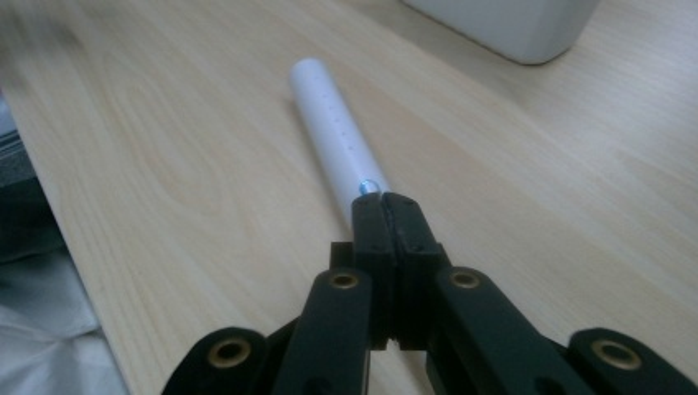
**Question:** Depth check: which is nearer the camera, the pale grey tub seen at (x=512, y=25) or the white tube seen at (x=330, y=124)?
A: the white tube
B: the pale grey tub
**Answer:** A

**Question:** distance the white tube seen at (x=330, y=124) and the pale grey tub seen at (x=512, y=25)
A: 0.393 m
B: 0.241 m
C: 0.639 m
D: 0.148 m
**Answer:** D

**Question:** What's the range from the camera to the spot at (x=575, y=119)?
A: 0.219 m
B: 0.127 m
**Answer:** A

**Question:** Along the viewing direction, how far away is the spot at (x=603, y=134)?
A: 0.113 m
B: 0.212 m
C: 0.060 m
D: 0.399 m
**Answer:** B

